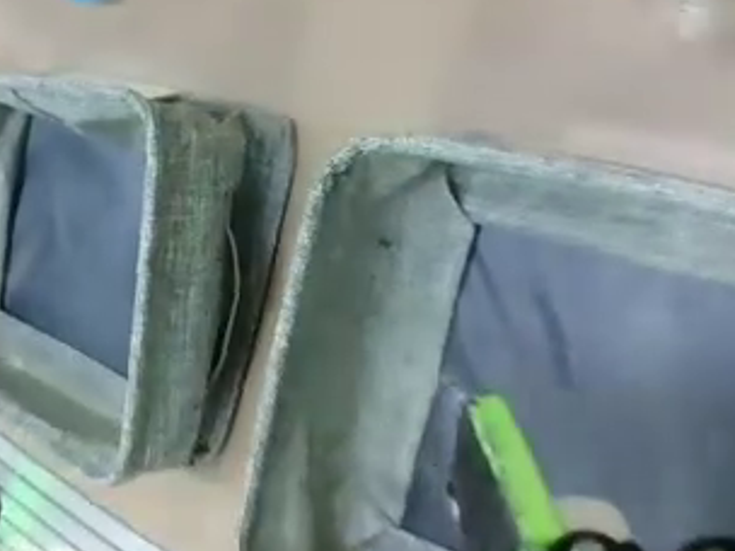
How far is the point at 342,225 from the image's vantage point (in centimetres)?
39.6

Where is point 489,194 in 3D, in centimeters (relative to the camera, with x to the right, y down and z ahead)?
(5.8, -3.7, 41.1)

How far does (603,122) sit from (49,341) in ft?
1.355

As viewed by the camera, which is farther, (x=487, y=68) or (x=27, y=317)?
(x=27, y=317)

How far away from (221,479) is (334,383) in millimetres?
142

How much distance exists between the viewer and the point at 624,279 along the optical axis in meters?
0.382

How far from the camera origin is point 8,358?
0.615 m

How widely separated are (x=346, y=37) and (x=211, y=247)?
0.462 feet

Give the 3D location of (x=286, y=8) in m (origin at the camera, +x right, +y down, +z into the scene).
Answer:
(-0.046, -0.159, 0.502)

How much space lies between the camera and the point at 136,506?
22.26 inches

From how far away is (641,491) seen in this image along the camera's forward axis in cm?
37.7

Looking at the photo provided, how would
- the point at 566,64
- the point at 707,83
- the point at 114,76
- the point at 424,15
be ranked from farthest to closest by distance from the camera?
the point at 114,76 > the point at 424,15 > the point at 566,64 > the point at 707,83

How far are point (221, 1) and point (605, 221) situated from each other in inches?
11.48

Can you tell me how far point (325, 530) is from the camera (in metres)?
0.435

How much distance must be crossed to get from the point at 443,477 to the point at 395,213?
13.3 cm

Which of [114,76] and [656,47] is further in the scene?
[114,76]

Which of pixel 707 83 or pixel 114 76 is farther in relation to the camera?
pixel 114 76

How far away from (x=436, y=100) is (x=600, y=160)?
0.096 m

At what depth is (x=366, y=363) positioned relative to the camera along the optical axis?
43.8cm

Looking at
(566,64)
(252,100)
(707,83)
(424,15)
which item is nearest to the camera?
(707,83)

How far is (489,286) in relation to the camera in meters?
0.419

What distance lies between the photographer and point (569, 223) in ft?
1.291

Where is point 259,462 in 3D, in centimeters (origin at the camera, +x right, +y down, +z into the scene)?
(-4.7, 8.5, 38.8)
